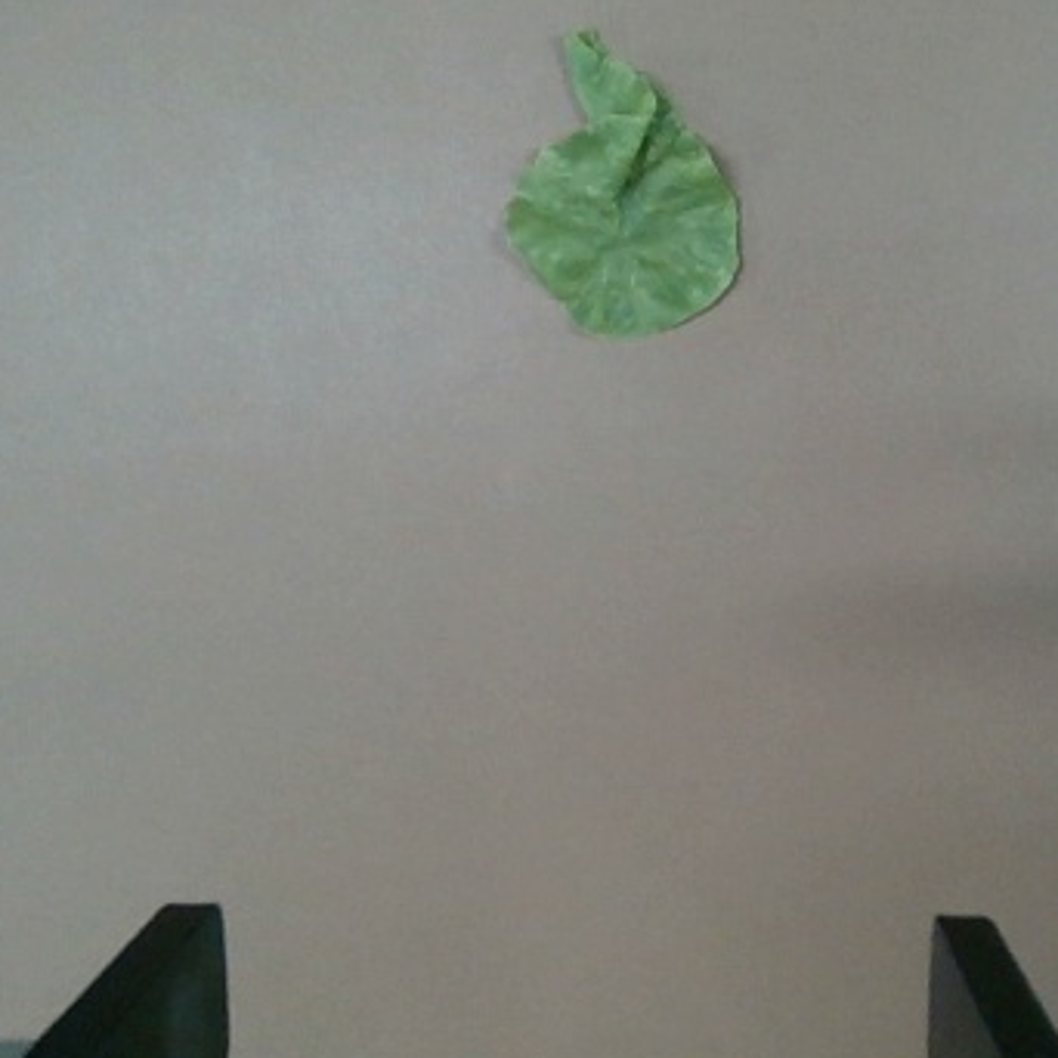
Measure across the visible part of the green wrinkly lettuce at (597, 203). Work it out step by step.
Physical span ≈ 10.3 cm
Endpoints: (524, 260), (690, 131)
Apparent span = √((690 − 524)² + (260 − 131)²) = 210 px
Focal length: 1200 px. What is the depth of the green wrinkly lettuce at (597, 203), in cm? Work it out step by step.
Depth = focal length × physical span / apparent span = 1200 × 10.3 / 210 = 58.9 cm
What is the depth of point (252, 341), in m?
0.61
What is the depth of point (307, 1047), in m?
0.68
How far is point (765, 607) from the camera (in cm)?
62.9
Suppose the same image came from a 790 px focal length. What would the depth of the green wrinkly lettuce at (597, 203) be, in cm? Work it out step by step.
Depth = focal length × physical span / apparent span = 790 × 10.3 / 210 = 38.7 cm
